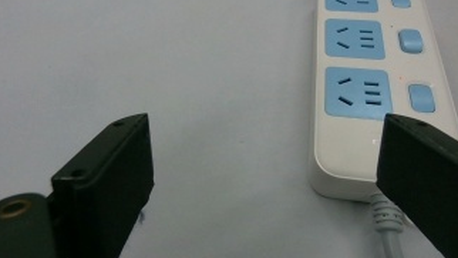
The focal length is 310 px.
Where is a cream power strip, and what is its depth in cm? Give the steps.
Location: (379, 76)
Edges: (315, 84), (449, 89)
Size in pixels = sqrt((449 - 315)^2 + (89 - 84)^2) = 134 px
Physical size ≈ 7.1 cm
Distance = focal length * physical size / size in pixels = 310 * 7.1 / 134 = 16.4 cm
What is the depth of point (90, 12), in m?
0.267
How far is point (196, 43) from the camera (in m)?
0.236
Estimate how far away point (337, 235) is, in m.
0.150
